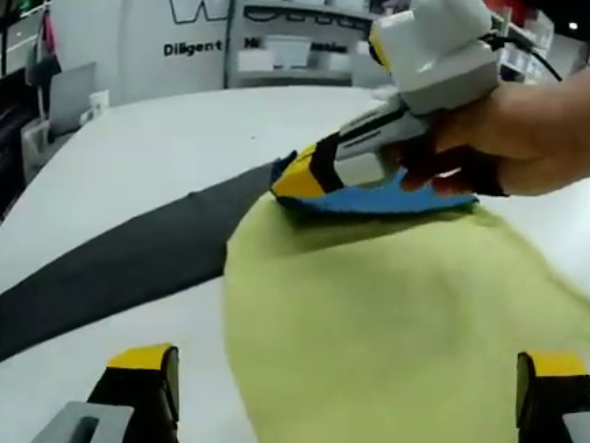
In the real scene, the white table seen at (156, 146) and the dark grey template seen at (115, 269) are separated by 32.4 centimeters, point to point.
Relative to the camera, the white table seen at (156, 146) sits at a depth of 48.9 centimeters.
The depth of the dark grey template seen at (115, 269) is 23.6 centimeters.
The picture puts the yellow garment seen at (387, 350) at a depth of 18.0 centimeters.
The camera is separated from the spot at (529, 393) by 5.6 centimeters.
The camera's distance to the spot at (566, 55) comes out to 270.2 centimeters.
